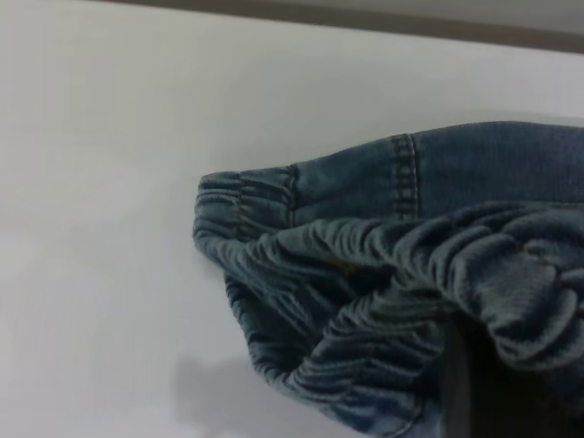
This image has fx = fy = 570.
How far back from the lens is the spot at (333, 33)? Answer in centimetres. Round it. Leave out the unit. 28
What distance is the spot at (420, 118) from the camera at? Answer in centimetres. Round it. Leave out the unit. 28
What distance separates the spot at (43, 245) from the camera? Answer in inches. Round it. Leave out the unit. 10
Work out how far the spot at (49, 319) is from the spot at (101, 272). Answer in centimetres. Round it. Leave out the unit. 3
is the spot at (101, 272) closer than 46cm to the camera yep
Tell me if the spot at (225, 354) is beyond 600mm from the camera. nope
